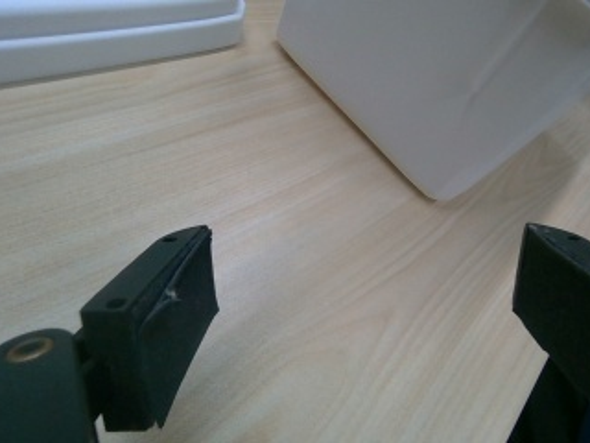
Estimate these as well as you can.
Query: Who's closer to the camera, the point at <196, 264> or the white tub located at <450, 83>?
Result: point at <196, 264>
Query: How far is the point at <401, 349> from where the picture was taken? Use inches. Round it. Digits only.
Result: 7
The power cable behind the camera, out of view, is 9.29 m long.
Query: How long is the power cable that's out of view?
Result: 9.29 m
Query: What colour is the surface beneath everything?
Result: It is a light wood colour, like pale beige.
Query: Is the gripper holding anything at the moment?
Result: No, there is nothing between its fingers.
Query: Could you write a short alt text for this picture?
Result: A dark two-fingered gripper is open above a wood-grain surface with pale plastic objects nearby.
Query: Which has the larger depth value, the point at <198, 327> or the point at <452, 268>?
Result: point at <452, 268>
